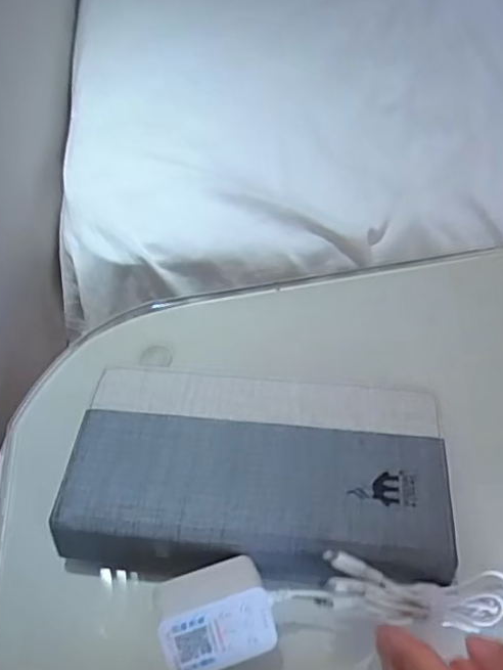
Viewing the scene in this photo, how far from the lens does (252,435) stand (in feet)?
1.255

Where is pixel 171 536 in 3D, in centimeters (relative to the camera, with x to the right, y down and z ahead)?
(-4.5, 11.3, 34.4)

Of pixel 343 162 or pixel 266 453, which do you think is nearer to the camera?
pixel 266 453

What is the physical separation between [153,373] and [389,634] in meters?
0.213

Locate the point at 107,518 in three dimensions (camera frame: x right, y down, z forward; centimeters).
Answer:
(-8.2, 10.5, 34.9)

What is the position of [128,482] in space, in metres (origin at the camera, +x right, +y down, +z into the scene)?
(-0.073, 0.087, 0.363)

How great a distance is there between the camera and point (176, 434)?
0.384m

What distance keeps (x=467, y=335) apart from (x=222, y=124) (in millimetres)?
377

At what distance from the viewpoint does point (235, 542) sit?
34.2 centimetres

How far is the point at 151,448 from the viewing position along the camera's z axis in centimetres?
37.7

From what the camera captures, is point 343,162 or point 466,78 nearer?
point 343,162

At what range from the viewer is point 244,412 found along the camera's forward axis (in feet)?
1.289

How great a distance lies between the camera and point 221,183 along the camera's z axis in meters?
0.619

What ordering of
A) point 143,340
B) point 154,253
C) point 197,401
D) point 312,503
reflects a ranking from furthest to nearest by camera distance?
point 154,253 → point 143,340 → point 197,401 → point 312,503

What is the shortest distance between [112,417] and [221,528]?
10.2cm

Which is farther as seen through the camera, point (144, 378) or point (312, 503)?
point (144, 378)

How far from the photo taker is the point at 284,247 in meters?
0.608

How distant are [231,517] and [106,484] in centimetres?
7.7

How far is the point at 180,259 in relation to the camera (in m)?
0.597

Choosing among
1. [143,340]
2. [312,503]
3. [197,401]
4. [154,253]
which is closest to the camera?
[312,503]

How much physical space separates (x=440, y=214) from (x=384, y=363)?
216 millimetres

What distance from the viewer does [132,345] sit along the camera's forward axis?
0.475 meters

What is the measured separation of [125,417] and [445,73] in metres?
0.597
